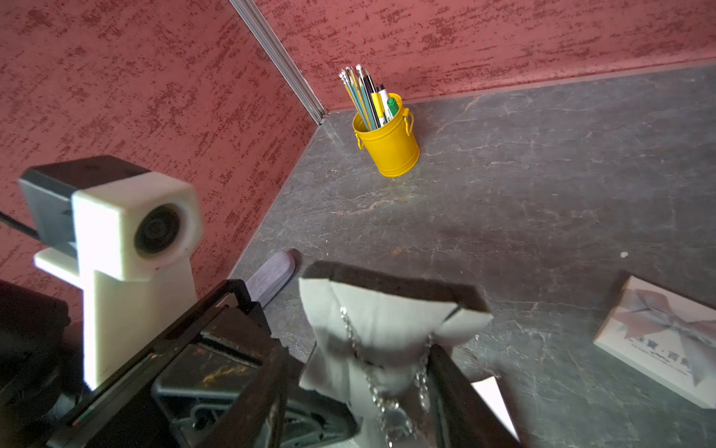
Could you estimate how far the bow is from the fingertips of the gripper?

12.1 inches.

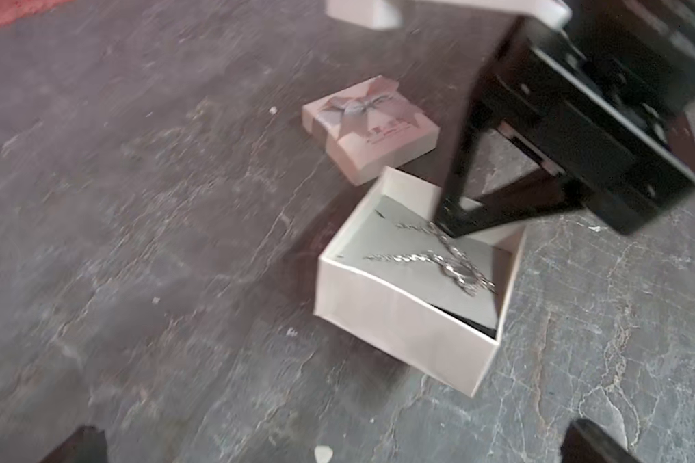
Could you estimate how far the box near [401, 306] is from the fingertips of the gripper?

3.5 inches.

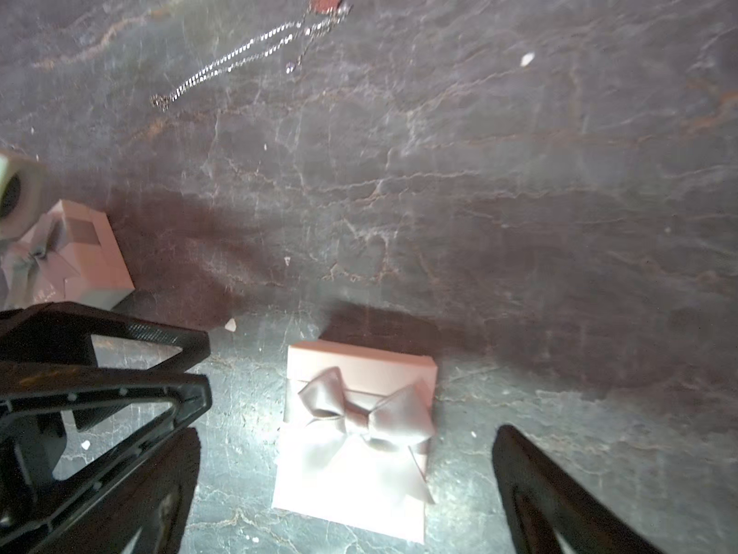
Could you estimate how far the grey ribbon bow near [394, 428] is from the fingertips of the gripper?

2.1 inches.

